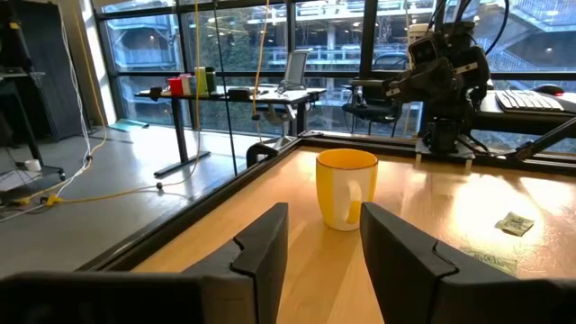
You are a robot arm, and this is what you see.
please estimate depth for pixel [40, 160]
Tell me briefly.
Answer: Estimated at 2.87 meters.
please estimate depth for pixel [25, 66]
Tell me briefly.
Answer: Estimated at 3.20 meters.
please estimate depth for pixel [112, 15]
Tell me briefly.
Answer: Estimated at 3.85 meters.
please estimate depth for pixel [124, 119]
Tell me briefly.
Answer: Estimated at 4.45 meters.
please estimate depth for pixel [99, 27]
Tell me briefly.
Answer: Estimated at 3.95 meters.
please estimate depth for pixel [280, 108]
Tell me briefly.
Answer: Estimated at 2.43 meters.
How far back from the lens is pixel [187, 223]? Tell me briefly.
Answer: 0.44 meters, roughly.
